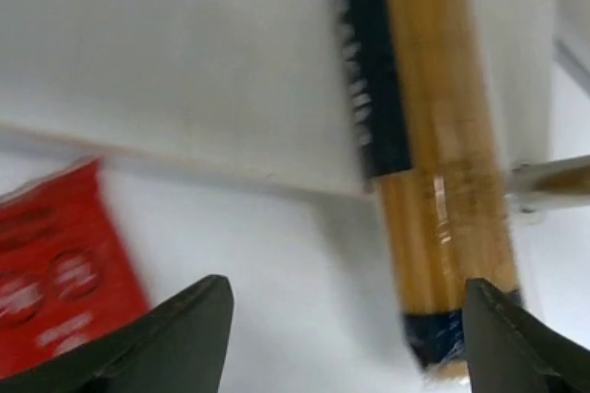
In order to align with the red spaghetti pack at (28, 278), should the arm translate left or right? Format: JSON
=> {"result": "left"}
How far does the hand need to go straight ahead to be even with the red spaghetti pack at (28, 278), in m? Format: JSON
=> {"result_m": 0.050}
